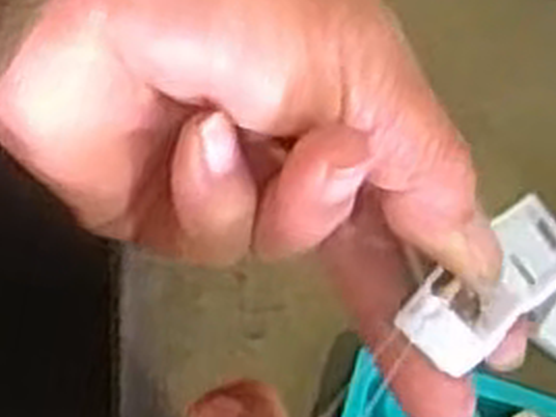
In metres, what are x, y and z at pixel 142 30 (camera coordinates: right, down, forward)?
(-0.024, -0.032, 0.232)

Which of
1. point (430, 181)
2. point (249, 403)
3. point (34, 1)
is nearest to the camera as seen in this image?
point (34, 1)

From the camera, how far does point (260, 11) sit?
0.770 ft

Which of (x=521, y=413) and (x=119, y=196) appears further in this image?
(x=521, y=413)

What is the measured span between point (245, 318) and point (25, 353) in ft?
0.594

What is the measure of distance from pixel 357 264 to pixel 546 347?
0.330ft

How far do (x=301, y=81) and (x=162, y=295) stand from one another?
121 mm

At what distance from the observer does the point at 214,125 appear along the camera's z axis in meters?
0.242

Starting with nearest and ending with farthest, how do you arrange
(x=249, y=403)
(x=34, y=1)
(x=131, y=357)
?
1. (x=34, y=1)
2. (x=249, y=403)
3. (x=131, y=357)

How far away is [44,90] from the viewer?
9.25 inches

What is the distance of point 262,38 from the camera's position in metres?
0.235

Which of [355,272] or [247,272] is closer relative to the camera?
[355,272]

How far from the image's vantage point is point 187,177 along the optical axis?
24.7cm

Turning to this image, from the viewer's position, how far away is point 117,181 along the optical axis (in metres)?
0.258

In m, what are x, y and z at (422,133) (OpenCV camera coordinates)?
(0.027, -0.014, 0.250)

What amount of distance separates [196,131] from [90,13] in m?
0.030

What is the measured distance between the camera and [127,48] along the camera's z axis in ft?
0.769

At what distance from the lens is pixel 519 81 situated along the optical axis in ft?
1.231

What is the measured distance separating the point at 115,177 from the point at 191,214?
0.058 ft

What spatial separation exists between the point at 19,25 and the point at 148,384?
0.143 meters

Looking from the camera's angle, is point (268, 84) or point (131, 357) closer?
point (268, 84)

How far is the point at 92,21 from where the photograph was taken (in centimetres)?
22.9

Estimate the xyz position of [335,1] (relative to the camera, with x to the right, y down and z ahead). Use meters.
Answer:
(0.011, -0.038, 0.241)
